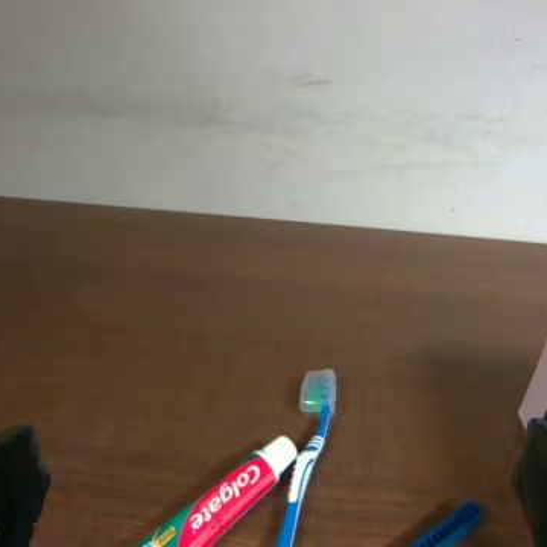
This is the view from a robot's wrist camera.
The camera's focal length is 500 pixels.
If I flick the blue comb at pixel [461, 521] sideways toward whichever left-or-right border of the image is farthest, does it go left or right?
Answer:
Left.
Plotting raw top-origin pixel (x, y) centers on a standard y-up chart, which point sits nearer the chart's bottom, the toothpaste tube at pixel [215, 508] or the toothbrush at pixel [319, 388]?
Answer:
The toothbrush.
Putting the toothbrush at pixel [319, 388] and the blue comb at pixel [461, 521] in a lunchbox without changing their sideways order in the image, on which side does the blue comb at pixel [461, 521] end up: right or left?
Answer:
Right.
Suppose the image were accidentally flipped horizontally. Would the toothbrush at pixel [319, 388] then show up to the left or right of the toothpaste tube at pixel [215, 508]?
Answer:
Left.
